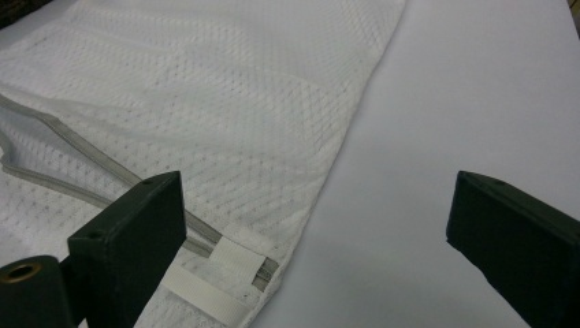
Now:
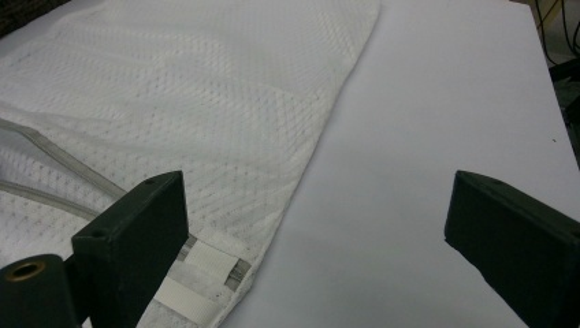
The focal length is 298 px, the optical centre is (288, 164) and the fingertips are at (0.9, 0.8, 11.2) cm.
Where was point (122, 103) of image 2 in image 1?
[140, 91]
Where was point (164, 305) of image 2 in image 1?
[191, 304]
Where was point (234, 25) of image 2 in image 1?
[255, 11]
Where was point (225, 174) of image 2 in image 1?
[249, 168]
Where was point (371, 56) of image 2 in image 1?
[398, 48]
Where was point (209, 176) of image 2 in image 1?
[234, 170]
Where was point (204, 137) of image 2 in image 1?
[226, 128]
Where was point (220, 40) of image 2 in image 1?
[241, 27]
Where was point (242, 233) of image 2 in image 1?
[269, 230]
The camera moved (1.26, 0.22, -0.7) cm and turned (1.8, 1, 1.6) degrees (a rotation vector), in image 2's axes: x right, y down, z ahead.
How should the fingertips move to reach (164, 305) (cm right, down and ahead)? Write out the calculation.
Same point in image 1: (191, 304)
Lens distortion: small
With the camera's turn undone = (191, 304) rotated by (-1.8, -1, -1.6) degrees = (188, 319)
Disparity in x = 188 - 164 = 24 px
Pixels from centre = 188 - 288 = -100 px
Depth = (focal length × move right - pixels from centre × move ahead) / disparity = (298 × 1.26 - (-100) × (-0.7)) / 24 = (375.48 - 70) / 24 = 305.48 / 24 = 12.7 cm
Right of the camera = (x - centre x) × depth / focal length = (164 - 288) × 12.7 / 298 = -5.3 cm
Down from the camera = (y - centre y) × depth / focal length = (305 - 164) × 12.7 / 298 = 6.0 cm
Offset = (right, down, depth) - fingertips = (-5.3, 6.0, 12.7) - (0.9, 0.8, 11.2) = (-6.2, 5.2, 1.5) cm
Between the fingers? no
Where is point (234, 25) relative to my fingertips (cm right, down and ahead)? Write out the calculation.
Same point in image 1: (255, 11)
Lens distortion: small
With the camera's turn undone = (255, 11) rotated by (-1.8, -1, -1.6) degrees = (246, 23)
Disparity in x = 246 - 234 = 12 px
Pixels from centre = 246 - 288 = -42 px
Depth = (focal length × move right - pixels from centre × move ahead) / disparity = (298 × 1.26 - (-42) × (-0.7)) / 12 = (375.48 - 29.4) / 12 = 346.08 / 12 = 28.8 cm
Right of the camera ≈ -5.3 cm
Down from the camera ≈ -13.6 cm
Offset = (right, down, depth) - fingertips = (-5.3, -13.6, 28.8) - (0.9, 0.8, 11.2) = (-6.2, -14.4, 17.6) cm
Between the fingers? no
